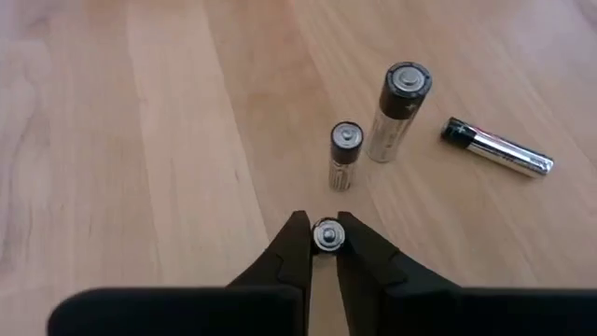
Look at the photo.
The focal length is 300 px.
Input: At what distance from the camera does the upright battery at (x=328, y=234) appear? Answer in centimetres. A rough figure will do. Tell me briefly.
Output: Roughly 9 centimetres.
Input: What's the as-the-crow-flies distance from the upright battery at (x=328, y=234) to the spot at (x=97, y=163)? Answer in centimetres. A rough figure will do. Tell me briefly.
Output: Around 12 centimetres, point to point.
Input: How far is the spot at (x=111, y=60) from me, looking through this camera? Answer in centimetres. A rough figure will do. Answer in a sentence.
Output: Its depth is about 17 centimetres.
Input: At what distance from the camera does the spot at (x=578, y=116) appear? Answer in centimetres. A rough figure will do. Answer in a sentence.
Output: I'd say 14 centimetres.
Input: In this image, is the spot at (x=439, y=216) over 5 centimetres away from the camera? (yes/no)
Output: Yes
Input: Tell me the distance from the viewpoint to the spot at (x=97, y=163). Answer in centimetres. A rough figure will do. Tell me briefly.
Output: 15 centimetres or so.
